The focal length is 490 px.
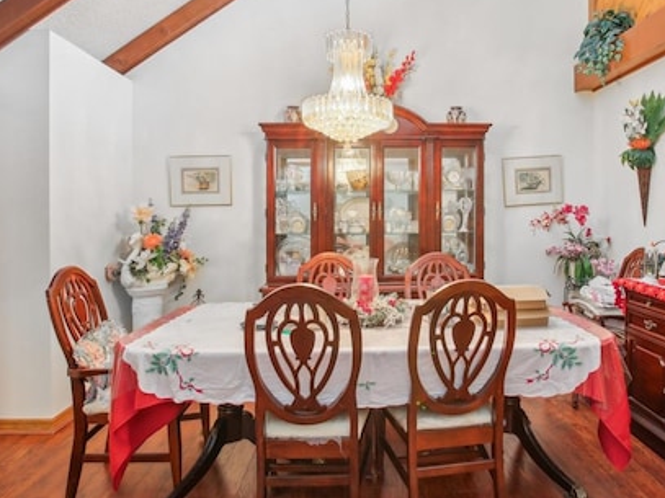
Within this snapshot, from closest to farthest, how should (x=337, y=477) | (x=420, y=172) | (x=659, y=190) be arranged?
(x=337, y=477) → (x=659, y=190) → (x=420, y=172)

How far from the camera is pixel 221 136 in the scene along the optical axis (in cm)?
416

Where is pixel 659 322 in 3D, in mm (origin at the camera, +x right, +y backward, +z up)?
(1724, -2481, -388)

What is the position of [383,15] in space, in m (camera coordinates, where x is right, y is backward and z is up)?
(0.43, -3.97, 1.94)

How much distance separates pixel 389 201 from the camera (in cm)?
385

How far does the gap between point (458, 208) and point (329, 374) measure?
235 cm

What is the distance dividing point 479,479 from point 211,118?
3291 mm

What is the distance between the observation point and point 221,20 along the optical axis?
406 cm

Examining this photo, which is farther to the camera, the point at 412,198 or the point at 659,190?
the point at 412,198

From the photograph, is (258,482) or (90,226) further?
(90,226)

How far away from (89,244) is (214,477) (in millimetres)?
1843

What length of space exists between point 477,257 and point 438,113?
1.24 metres

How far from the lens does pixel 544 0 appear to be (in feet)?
12.7

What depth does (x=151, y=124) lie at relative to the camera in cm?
420

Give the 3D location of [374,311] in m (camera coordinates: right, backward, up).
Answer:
(0.21, -2.40, -0.30)

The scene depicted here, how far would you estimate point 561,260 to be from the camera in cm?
395

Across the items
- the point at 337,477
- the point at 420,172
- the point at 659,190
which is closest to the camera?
the point at 337,477

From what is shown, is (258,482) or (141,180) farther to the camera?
(141,180)

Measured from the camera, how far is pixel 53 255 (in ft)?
10.3

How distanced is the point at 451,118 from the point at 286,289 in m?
2.61

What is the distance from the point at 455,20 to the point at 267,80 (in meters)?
1.65

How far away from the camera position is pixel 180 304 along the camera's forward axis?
430 cm

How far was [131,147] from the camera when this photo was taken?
421cm
